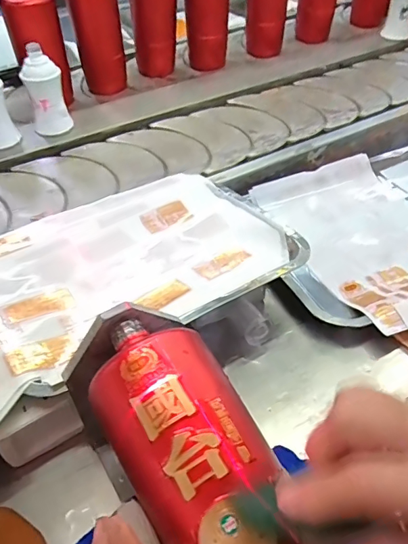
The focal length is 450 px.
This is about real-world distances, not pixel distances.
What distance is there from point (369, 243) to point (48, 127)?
0.503 m

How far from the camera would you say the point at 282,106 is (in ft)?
2.647

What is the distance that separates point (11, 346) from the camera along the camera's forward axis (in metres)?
0.382

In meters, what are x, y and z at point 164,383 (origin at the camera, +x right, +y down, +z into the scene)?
(-0.023, 0.065, 0.255)

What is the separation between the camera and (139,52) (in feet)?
2.932

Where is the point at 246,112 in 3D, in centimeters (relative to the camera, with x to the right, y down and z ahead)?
(7.3, -27.1, 78.9)

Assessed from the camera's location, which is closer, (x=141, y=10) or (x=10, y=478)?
(x=10, y=478)

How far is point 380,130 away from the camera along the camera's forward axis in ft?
2.475

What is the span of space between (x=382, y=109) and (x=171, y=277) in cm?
55.2

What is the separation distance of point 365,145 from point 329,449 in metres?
0.632

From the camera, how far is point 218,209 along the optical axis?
52.6 cm

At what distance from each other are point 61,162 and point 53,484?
472mm

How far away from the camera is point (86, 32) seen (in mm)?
788

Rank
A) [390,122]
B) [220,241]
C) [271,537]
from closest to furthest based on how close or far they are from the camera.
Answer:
[271,537]
[220,241]
[390,122]

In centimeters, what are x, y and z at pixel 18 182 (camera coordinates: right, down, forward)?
(-25.9, -12.4, 63.7)

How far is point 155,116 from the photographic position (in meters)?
0.764

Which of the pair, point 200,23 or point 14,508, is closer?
point 14,508

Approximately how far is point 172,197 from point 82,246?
12.8 cm

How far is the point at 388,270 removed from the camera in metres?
0.522

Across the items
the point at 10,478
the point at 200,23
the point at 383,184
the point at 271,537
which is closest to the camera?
the point at 271,537

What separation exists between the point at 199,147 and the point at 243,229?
0.868ft

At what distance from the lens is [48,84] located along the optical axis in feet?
2.215

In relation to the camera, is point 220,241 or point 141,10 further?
point 141,10
